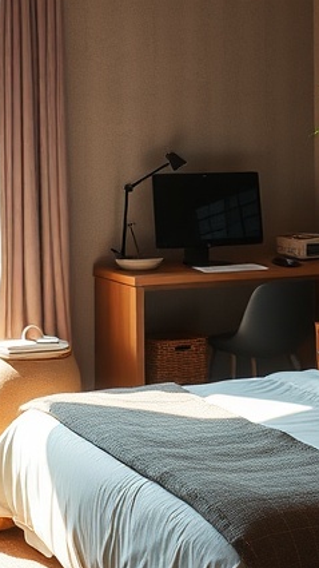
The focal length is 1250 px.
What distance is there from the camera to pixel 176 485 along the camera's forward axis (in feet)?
9.53

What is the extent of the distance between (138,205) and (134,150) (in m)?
0.24

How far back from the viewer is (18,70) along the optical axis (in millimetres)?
5119

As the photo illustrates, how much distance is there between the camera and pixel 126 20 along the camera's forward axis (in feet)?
17.5

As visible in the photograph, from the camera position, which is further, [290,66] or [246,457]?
[290,66]

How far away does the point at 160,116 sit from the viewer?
546 centimetres

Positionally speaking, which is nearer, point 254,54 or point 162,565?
point 162,565

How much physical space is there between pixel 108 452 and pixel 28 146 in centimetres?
216

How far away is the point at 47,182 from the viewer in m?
5.19

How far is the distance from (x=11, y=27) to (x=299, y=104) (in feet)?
4.74

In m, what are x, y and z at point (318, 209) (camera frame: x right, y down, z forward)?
(0.74, -0.35, 5.81)

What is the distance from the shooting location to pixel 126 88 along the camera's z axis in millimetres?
5380

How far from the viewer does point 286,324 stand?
5.09 m

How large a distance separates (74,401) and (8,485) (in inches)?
12.6

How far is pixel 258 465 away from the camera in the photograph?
3.03 m

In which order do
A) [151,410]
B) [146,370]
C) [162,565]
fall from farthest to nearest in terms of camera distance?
[146,370], [151,410], [162,565]

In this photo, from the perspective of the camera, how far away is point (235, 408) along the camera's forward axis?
371 cm

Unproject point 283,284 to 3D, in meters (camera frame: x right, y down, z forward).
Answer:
(0.50, 0.00, 5.04)

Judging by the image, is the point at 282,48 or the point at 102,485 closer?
the point at 102,485

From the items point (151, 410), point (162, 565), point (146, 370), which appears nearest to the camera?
point (162, 565)

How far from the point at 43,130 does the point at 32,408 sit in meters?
1.66

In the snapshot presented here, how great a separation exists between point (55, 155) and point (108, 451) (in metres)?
2.19

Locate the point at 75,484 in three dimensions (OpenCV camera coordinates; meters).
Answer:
(-0.22, 0.51, 3.30)
